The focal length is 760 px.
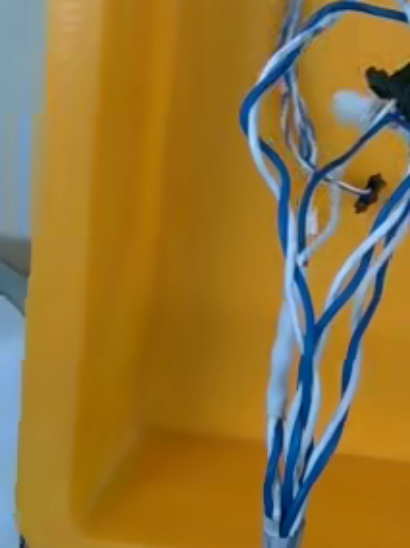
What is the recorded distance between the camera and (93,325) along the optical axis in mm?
224

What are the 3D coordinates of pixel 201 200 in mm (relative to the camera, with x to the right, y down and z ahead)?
(-1, -25, 263)

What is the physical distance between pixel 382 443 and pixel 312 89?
13.0 centimetres

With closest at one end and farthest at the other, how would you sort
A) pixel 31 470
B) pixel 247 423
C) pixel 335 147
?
1. pixel 31 470
2. pixel 335 147
3. pixel 247 423

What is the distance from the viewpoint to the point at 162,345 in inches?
11.03

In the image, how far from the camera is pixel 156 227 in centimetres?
26.7

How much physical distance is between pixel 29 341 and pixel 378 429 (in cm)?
13.1

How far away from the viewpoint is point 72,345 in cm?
21.5

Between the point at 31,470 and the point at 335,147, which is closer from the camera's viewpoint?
the point at 31,470

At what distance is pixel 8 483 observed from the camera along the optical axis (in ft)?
1.006

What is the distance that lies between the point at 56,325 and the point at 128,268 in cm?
4.9

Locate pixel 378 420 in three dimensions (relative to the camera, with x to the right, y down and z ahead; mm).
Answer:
(63, 53, 274)

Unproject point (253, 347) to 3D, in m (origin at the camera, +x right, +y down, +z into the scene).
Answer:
(0.018, 0.026, 0.275)

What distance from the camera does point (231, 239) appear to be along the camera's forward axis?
265mm

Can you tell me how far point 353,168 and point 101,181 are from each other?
88 millimetres

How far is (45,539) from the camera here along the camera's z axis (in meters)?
0.233

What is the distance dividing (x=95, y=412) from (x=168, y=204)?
74mm

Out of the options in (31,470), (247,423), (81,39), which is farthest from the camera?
(247,423)

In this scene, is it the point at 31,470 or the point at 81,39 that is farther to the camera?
the point at 31,470

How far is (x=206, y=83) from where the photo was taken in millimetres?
252

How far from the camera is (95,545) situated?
23.1cm

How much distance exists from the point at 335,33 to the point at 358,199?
0.054 metres
